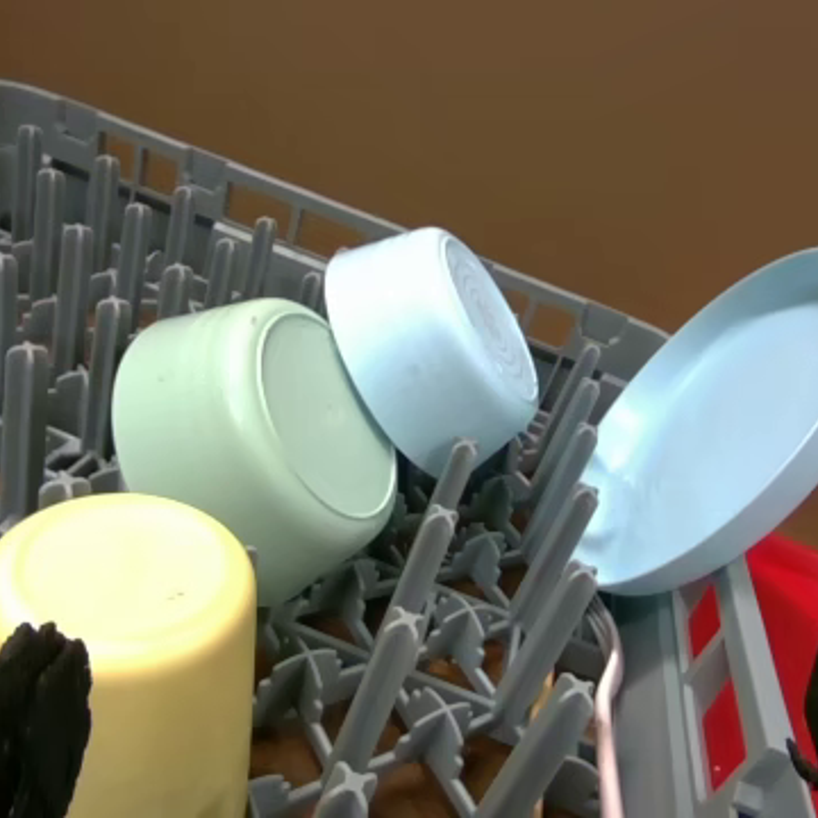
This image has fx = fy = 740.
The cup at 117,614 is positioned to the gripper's left.
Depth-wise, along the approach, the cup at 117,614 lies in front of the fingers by 4 cm.
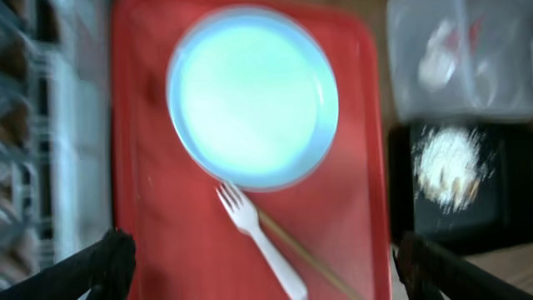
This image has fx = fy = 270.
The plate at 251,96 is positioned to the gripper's left.
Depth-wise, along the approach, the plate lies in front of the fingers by 22 cm.
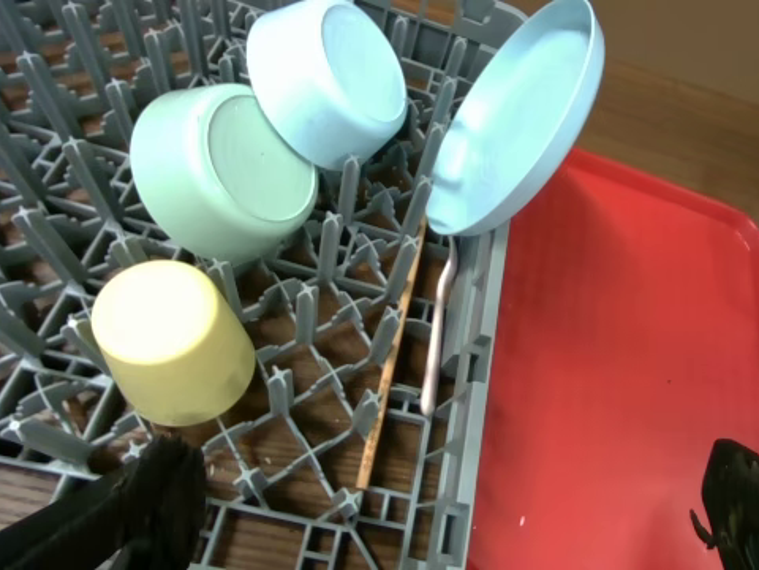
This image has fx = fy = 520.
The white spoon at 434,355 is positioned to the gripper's left.
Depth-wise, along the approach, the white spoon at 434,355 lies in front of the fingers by 24 cm.
